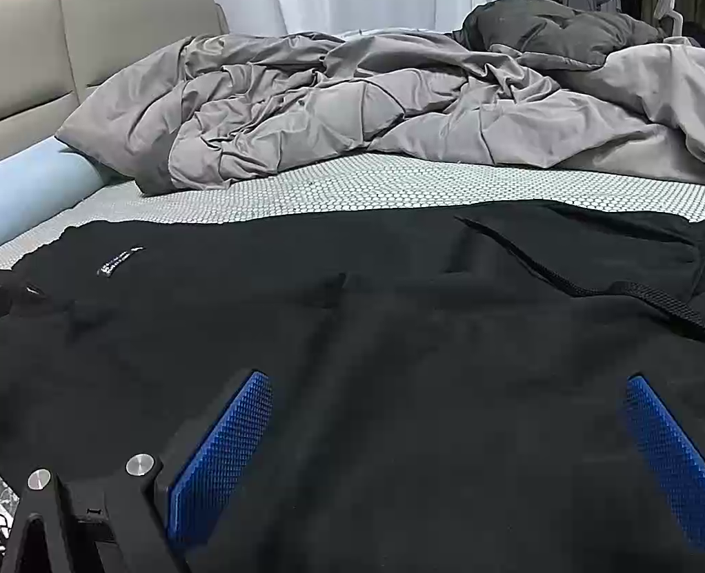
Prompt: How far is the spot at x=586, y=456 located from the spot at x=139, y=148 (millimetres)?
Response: Roughly 1000 mm.

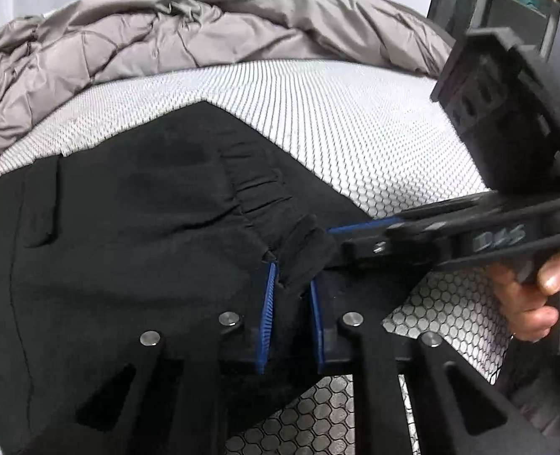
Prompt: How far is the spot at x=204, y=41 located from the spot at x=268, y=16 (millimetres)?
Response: Roughly 217 mm.

